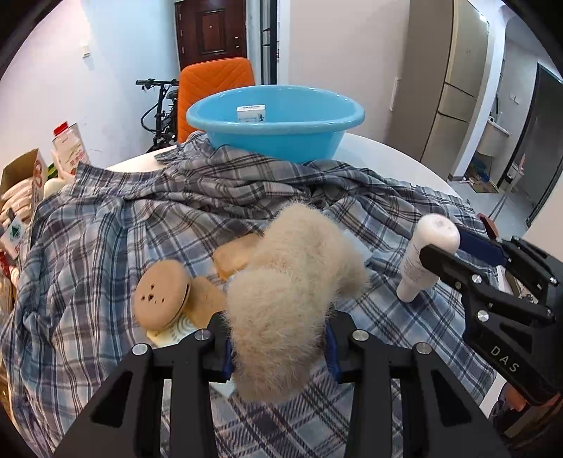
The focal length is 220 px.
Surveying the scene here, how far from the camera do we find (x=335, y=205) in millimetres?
265

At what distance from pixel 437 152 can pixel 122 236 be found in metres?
1.937

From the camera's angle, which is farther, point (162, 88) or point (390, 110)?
point (390, 110)

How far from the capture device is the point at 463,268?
3.70 inches

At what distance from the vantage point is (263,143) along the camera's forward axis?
25.3cm

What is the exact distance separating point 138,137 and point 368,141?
71.16 inches

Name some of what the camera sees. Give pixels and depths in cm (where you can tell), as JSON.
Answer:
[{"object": "blue basin", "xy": [274, 123]}, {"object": "round tan case", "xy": [162, 296], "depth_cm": 18.4}, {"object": "plaid cloth", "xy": [106, 240], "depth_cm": 21.4}, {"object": "beige fluffy plush", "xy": [292, 285], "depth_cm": 8.6}, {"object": "orange chair", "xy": [215, 83], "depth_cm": 78.3}, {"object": "sunscreen tube", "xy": [423, 253], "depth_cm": 12.4}]

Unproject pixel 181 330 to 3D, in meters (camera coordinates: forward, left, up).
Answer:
(0.177, 0.095, -0.089)

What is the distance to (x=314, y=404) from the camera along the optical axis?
0.148 m

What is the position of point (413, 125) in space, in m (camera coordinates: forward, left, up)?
(1.320, -1.044, 0.887)

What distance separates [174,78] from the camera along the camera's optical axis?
2.387 metres

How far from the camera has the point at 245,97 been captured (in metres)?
0.403

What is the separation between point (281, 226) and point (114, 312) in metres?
0.235

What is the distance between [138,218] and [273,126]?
248 mm

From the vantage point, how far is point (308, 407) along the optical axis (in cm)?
14.7

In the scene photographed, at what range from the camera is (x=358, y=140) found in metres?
0.477

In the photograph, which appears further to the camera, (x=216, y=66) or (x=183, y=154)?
(x=216, y=66)

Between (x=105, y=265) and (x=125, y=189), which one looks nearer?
(x=105, y=265)
